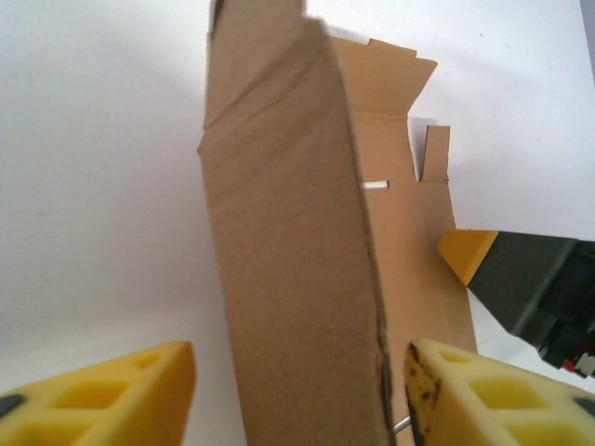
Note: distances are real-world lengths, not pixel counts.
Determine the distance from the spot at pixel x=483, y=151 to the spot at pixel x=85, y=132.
Around 29.6 centimeters.
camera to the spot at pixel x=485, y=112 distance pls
Roughly 31.8 centimeters from the viewpoint.
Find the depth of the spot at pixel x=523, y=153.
It's 35.1 centimeters away.
